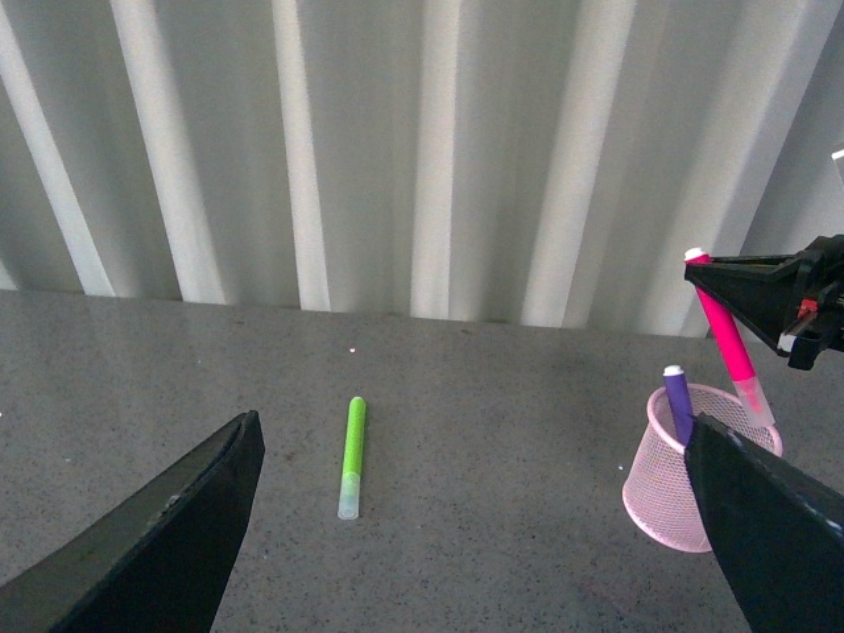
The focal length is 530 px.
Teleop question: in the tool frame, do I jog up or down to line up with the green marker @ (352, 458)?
You'd move down.
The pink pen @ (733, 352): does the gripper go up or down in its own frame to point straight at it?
It's down in the gripper's frame.
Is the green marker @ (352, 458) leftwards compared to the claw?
Yes
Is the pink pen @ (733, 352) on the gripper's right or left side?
right
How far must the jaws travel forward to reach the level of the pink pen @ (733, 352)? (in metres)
Estimated 0.212 metres.
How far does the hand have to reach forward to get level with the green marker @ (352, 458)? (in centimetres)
Approx. 25.6 centimetres.
